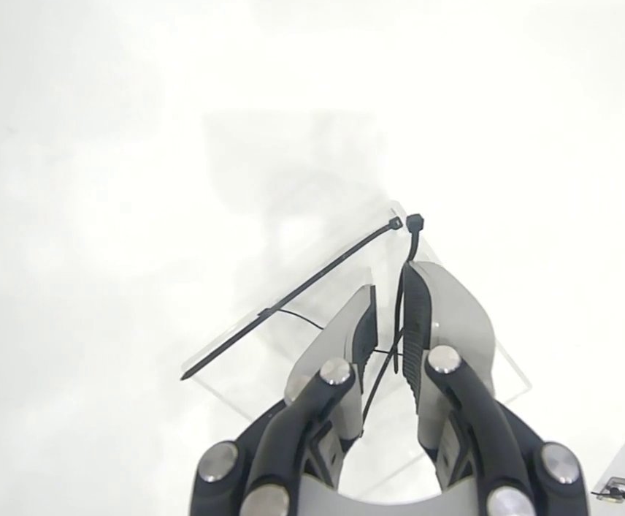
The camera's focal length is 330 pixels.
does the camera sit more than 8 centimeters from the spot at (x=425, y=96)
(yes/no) Yes.
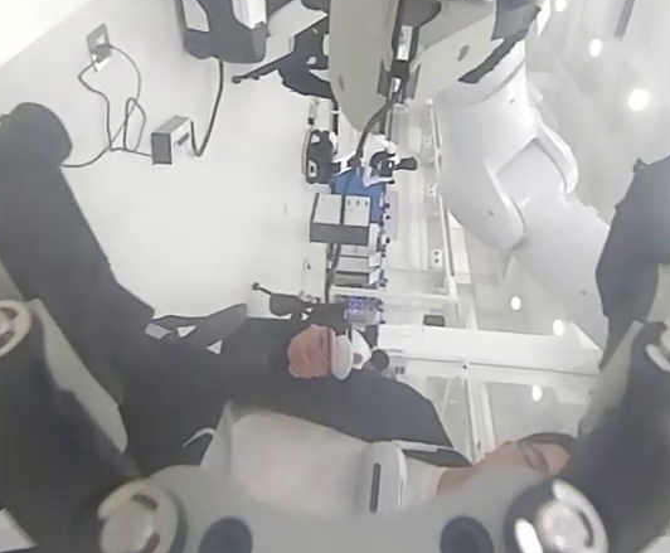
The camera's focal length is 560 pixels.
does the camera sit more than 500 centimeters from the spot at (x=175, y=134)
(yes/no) No.
